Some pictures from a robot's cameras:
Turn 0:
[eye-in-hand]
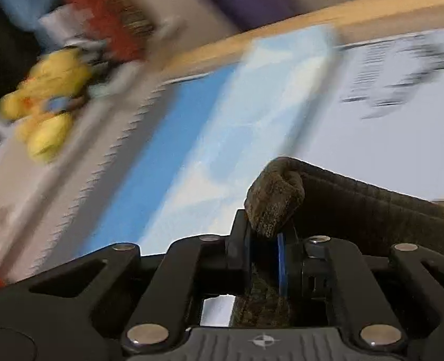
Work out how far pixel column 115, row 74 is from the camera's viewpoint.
1280 millimeters
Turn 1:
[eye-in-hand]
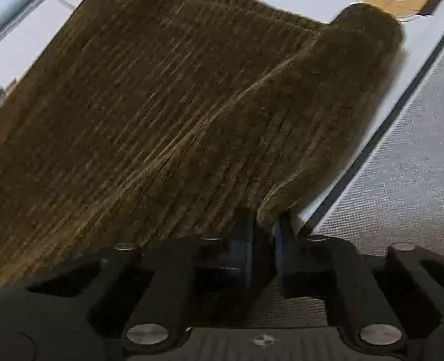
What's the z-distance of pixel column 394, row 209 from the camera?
156 millimeters
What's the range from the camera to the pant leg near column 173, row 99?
183 millimeters
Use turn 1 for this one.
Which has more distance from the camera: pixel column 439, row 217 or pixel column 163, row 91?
Pixel column 163, row 91
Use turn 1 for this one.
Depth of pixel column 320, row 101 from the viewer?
168 millimeters
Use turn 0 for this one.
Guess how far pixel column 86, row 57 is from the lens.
1259 millimeters
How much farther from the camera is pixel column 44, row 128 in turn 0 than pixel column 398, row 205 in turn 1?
999 millimeters
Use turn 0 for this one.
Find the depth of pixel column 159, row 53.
1274 millimeters
